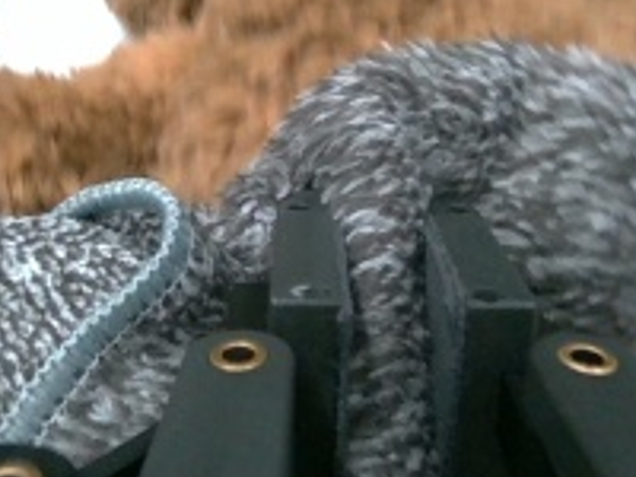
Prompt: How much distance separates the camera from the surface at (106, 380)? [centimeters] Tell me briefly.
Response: The depth of the surface at (106, 380) is 8.5 cm.

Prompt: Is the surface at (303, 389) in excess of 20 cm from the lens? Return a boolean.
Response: False

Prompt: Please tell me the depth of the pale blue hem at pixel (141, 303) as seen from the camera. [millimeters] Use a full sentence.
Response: The camera sees the pale blue hem at pixel (141, 303) at a depth of 88 mm.

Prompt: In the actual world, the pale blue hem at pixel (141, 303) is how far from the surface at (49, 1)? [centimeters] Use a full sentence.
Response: distance from the pale blue hem at pixel (141, 303) to the surface at (49, 1) is roughly 25.0 cm

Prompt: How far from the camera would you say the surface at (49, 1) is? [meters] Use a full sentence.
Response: In this image, the depth of the surface at (49, 1) is roughly 0.291 m.

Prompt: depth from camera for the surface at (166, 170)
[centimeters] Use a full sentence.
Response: The surface at (166, 170) appears at a camera distance of 17.3 cm.

